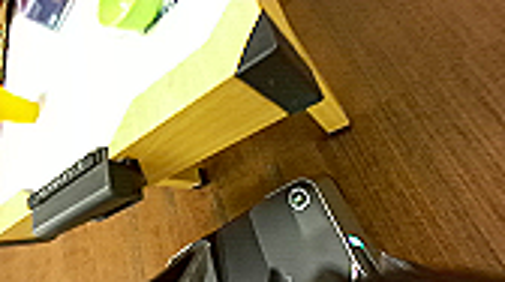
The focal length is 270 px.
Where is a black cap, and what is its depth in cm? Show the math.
Position in the image: (275, 64)
Edge pixels: (254, 86), (294, 54)
Size in the image = √((294 − 254)² + (86 − 54)²) = 51 px
Real size ≈ 5.3 cm
Depth = focal length × real size / size in the image = 270 × 5.3 / 51 = 28.1 cm
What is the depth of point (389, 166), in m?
0.87
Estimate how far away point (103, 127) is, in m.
0.41
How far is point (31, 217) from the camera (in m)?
0.47
